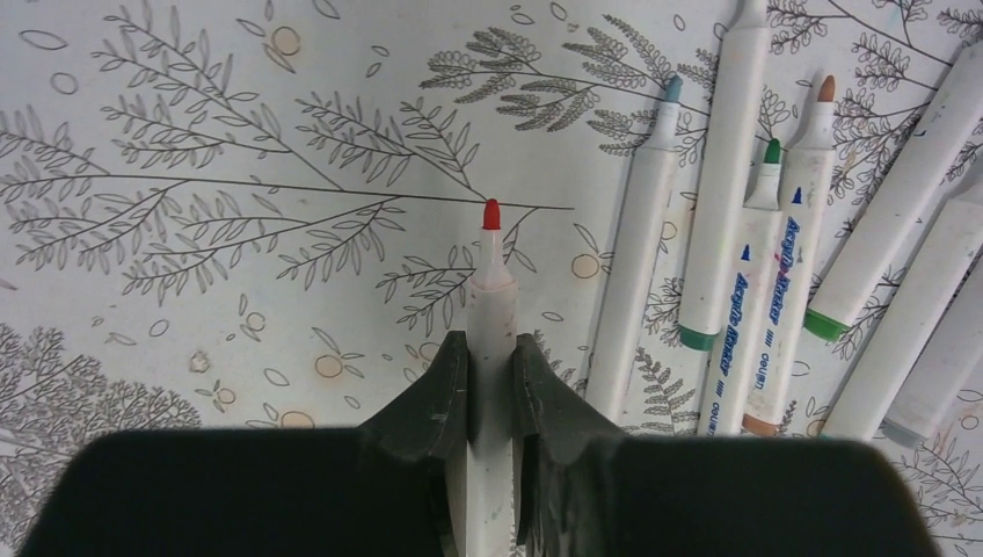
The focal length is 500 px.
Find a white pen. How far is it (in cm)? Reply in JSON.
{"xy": [653, 161], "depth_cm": 14.2}
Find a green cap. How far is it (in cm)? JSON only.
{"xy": [821, 325], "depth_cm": 15.9}
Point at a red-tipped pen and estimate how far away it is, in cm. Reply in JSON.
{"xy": [493, 217], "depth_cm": 13.0}
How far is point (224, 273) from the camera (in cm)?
15.3
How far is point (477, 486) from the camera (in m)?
0.137
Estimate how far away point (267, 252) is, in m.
0.152
